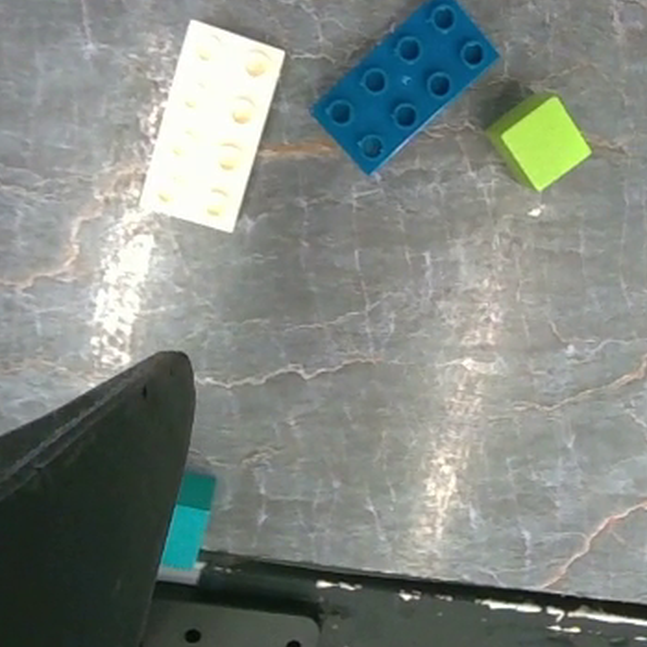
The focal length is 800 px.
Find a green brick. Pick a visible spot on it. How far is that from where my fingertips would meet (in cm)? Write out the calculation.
Where the fingertips would meet: pixel (419, 366), depth ≈ 14.9 cm
Green brick: pixel (540, 143), depth ≈ 27.7 cm
Forward = object depth − fingertip depth = 27.7 − 14.9 = 12.8 cm
Right of the fingertips ≈ 4.0 cm
Down from the fingertips ≈ -6.1 cm
Straight-line distance = √(forward² + right² + down²) = √(12.8² + 4.0² + (-6.1)²) = 14.7 cm
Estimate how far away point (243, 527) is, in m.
0.32
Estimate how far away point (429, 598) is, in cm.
33.6
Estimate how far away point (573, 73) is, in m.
0.30
